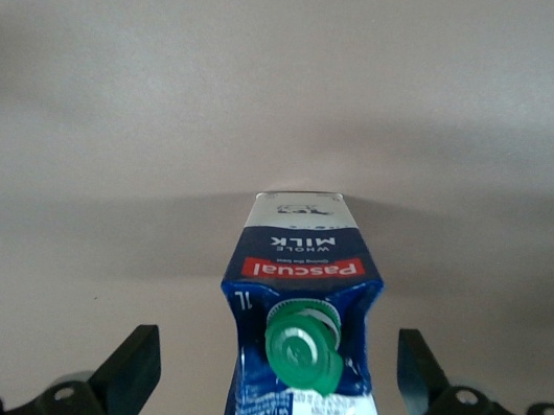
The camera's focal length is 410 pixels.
Give the pixel coordinates of a carton. [300, 351]
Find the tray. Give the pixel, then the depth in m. Not in the image
